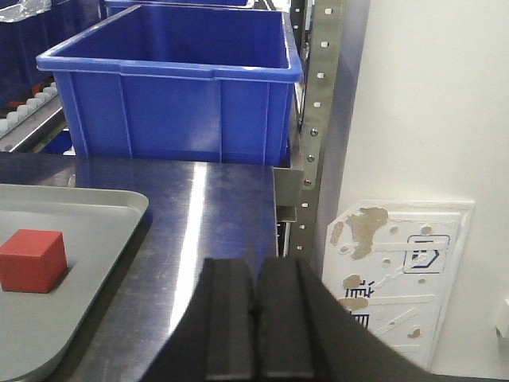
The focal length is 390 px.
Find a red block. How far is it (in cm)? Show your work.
Pixel: (31, 261)
Opposite edges: (33, 229), (33, 292)
Size in the image = 292 - 229 = 63 px
Physical size ≈ 5.0 cm
Depth = focal length * physical size / size in the image = 390 * 5.0 / 63 = 31.0 cm
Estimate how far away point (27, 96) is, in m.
0.872
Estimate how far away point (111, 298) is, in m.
0.317
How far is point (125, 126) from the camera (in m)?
0.574
